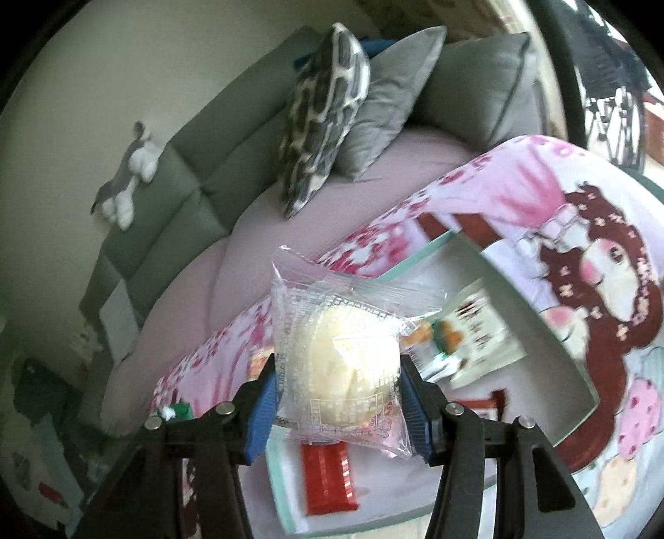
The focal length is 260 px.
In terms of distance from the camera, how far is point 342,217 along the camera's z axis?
0.449 metres

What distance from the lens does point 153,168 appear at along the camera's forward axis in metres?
0.812

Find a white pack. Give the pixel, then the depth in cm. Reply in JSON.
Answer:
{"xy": [477, 332], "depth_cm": 19.5}

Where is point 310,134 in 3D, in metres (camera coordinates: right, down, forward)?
(-0.050, -0.300, 0.416)

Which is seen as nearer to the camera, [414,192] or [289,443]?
[289,443]

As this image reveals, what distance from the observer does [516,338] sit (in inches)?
7.22

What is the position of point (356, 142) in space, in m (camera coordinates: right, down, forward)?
(0.039, -0.299, 0.444)

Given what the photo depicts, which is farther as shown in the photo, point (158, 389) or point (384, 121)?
point (158, 389)

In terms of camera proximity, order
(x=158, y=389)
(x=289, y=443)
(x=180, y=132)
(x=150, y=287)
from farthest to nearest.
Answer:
1. (x=150, y=287)
2. (x=180, y=132)
3. (x=158, y=389)
4. (x=289, y=443)

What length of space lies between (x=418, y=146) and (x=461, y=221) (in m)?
0.247

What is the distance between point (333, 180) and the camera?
515mm

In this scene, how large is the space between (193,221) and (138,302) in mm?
633

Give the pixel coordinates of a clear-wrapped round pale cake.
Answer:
(344, 358)

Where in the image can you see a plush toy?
[128,183]

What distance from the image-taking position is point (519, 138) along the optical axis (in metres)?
0.302

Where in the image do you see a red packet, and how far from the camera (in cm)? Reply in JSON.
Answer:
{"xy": [327, 476], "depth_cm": 20.1}

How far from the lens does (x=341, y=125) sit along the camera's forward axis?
0.404 m

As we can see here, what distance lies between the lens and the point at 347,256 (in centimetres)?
37.8

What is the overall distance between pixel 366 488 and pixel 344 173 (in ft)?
1.744

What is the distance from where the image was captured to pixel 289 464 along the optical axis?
240 millimetres

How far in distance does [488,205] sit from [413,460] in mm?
307
